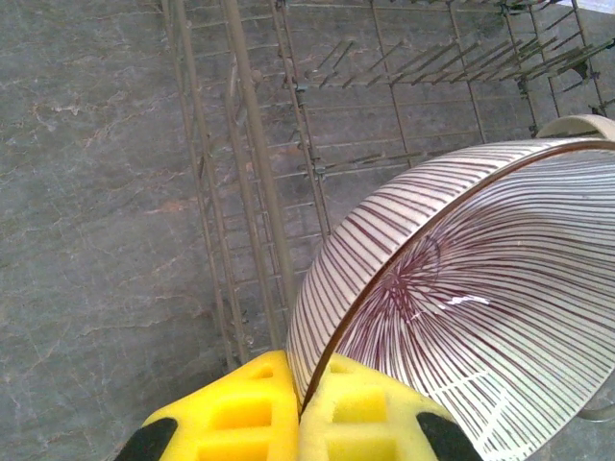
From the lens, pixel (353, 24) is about 45.6 centimetres away.
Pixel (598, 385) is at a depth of 12.2 centimetres.
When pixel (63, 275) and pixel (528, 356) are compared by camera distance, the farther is pixel (63, 275).
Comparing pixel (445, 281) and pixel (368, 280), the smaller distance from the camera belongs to pixel (368, 280).
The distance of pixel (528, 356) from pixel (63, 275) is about 34.0 centimetres.
